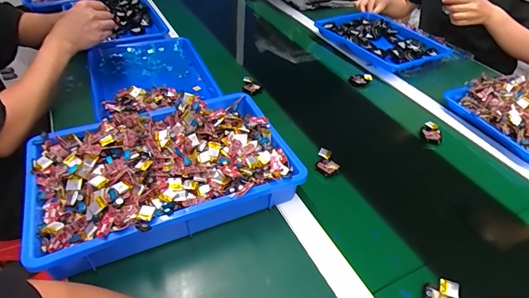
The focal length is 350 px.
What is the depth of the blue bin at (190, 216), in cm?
54.2
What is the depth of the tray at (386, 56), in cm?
100.6
